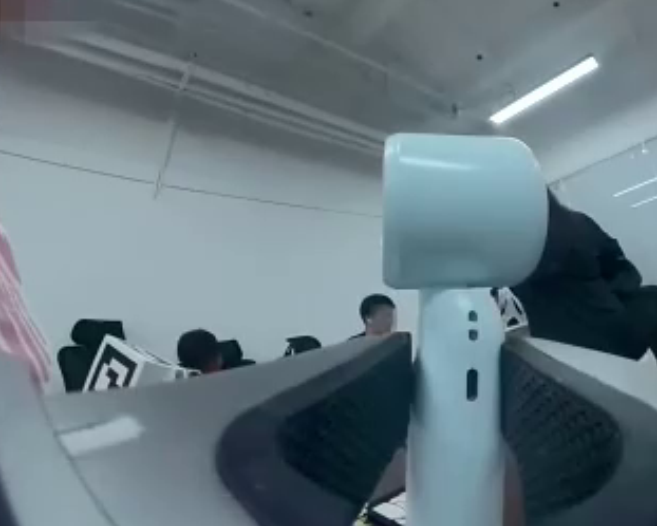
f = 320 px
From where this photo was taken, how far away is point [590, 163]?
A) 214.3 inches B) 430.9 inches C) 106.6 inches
C) 106.6 inches
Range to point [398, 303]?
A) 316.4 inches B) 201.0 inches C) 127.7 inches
C) 127.7 inches
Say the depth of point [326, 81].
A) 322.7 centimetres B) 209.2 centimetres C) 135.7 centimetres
A) 322.7 centimetres
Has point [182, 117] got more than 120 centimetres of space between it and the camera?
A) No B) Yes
B) Yes
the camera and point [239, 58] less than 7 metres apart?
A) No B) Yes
B) Yes
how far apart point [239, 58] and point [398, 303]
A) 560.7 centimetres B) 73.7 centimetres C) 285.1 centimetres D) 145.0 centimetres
C) 285.1 centimetres
